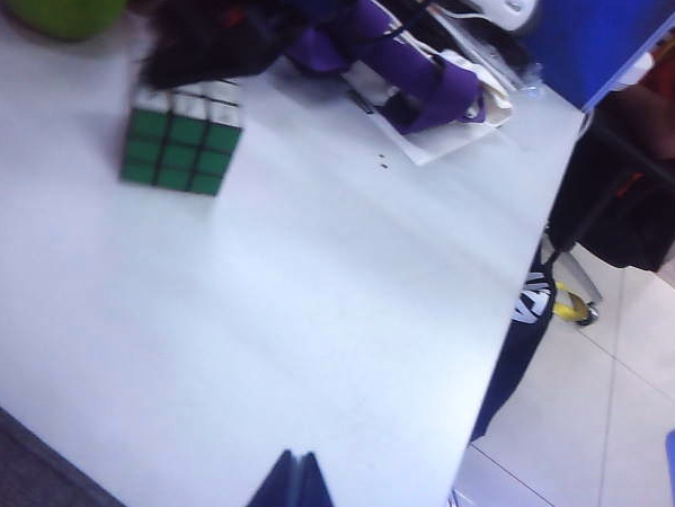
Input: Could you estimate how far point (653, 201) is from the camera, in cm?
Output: 119.1
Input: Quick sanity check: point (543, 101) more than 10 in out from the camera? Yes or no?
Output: yes
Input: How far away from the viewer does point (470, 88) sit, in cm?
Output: 40.4
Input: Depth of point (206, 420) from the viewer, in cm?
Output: 23.6
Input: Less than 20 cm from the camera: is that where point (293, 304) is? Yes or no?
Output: no
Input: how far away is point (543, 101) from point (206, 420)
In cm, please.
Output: 56.2
